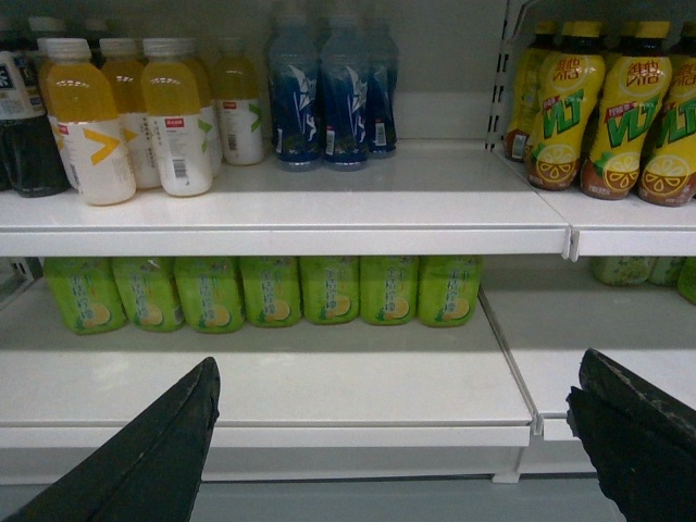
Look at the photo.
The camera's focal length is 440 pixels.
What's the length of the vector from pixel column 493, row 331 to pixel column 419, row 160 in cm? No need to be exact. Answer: 32 centimetres
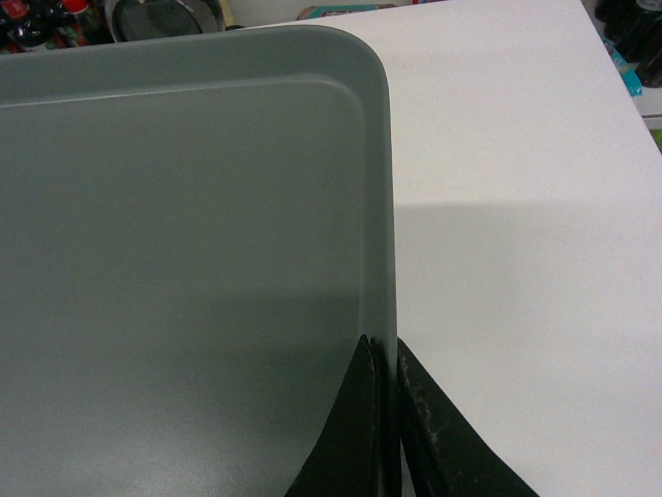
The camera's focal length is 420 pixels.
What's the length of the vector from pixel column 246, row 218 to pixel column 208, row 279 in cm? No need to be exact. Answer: 2 centimetres
